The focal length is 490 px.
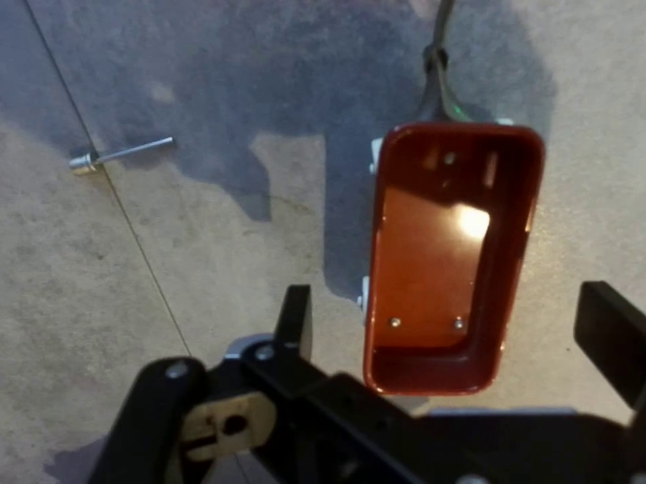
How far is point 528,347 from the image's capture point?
217 millimetres

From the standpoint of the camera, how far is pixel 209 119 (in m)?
0.182

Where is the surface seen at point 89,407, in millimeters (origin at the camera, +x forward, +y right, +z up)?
(240, -110, -79)

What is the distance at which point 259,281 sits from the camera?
209mm

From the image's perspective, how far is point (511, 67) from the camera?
0.558 feet

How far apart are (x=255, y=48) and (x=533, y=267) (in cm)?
13.8

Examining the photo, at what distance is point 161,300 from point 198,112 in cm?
8.2

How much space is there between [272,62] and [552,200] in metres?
0.118

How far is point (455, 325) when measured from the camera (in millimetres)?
180

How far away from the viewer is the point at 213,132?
184 millimetres

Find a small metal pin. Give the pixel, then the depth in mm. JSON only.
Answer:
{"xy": [126, 151], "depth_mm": 186}

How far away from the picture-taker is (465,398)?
0.755 ft

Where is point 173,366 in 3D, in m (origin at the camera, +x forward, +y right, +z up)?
(0.108, -0.032, -0.027)

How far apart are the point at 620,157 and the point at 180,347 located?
0.197 metres

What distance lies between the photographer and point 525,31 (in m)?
0.165

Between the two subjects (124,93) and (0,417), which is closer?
(124,93)

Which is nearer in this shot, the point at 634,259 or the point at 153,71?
the point at 153,71

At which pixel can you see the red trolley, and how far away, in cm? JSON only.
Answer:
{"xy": [428, 262], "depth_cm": 17.0}

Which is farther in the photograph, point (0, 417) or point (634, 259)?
point (0, 417)
